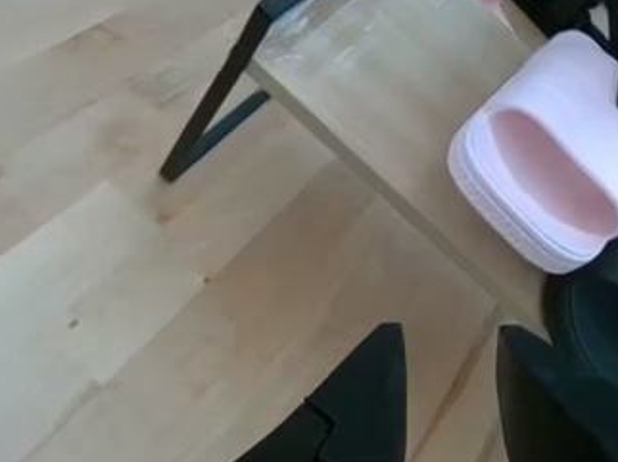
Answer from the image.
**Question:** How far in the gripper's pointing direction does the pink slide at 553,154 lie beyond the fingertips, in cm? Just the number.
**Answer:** 20.6

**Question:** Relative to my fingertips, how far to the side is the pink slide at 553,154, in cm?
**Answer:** 6.8 to the right

